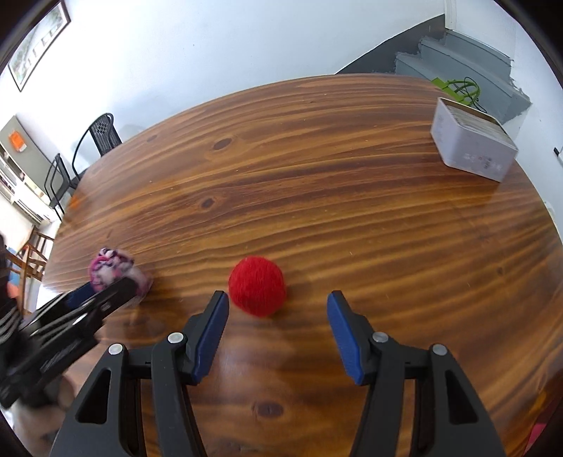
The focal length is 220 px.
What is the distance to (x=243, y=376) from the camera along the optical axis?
13.4cm

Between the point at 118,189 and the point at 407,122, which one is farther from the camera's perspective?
the point at 118,189

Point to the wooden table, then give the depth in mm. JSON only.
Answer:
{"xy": [317, 197], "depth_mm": 198}

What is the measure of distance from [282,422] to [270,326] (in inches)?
2.99

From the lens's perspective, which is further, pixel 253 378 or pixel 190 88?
pixel 190 88

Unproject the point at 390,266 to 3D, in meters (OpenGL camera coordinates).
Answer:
(0.089, -0.021, -0.152)

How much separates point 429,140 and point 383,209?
0.153 metres

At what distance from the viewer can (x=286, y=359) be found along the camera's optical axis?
136 millimetres

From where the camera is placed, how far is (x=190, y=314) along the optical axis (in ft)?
0.545

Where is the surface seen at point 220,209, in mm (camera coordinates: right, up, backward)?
(-58, 31, -216)

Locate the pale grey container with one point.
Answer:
(472, 141)

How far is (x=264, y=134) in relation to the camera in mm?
270

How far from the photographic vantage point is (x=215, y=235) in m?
0.201

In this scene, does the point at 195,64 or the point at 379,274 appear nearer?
the point at 379,274

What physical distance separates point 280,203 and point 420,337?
0.554 feet

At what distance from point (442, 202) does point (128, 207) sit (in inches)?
15.67

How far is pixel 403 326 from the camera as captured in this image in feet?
0.419

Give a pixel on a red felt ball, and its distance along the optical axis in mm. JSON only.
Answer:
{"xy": [257, 287], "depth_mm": 132}

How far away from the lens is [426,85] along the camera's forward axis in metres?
0.301

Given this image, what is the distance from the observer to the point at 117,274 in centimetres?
14.0
